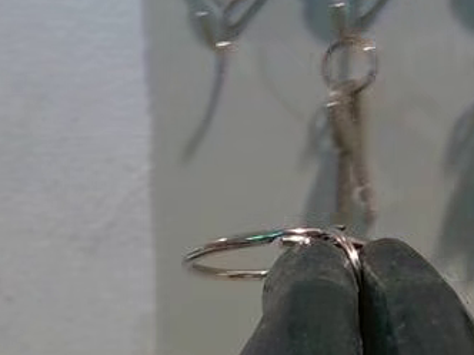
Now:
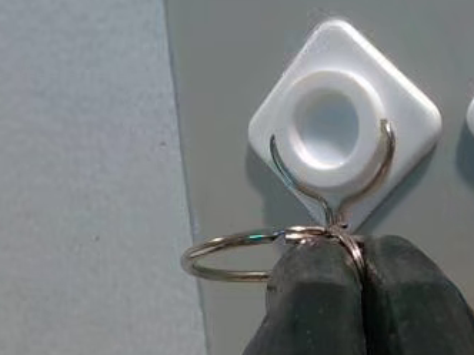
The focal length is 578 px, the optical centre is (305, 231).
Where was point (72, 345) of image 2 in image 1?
[58, 123]
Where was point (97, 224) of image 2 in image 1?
[81, 34]
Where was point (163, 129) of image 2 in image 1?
out of view
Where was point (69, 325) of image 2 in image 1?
[57, 109]
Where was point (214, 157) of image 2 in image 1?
out of view
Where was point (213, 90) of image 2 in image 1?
out of view
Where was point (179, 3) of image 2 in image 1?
out of view
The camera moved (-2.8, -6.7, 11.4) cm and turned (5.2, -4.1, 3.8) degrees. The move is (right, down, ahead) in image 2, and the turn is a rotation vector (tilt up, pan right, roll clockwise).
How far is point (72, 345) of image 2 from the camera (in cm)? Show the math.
Match in image 1: (58, 123)
Lens distortion: small
Without the rotation = (58, 123) rotated by (-5.2, 4.1, -3.8) degrees = (103, 193)
Disparity in y = 193 - 345 = -152 px
Pixels from centre = 193 - 231 = -38 px
Depth = (focal length * move down - pixels from centre * move ahead) / disparity = (578 * (-6.7) - (-38) * 11.4) / (-152) = (-3872.6 - (-433.2)) / (-152) = -3439.4 / (-152) = 22.6 cm
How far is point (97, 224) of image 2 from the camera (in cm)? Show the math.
Match in image 1: (81, 34)
Lens distortion: small
Without the rotation = (81, 34) rotated by (-5.2, 4.1, -3.8) degrees = (122, 108)
Disparity in y = 108 - 224 = -116 px
Pixels from centre = 108 - 231 = -123 px
Depth = (focal length * move down - pixels from centre * move ahead) / disparity = (578 * (-6.7) - (-123) * 11.4) / (-116) = (-3872.6 - (-1402.2)) / (-116) = -2470.4 / (-116) = 21.3 cm
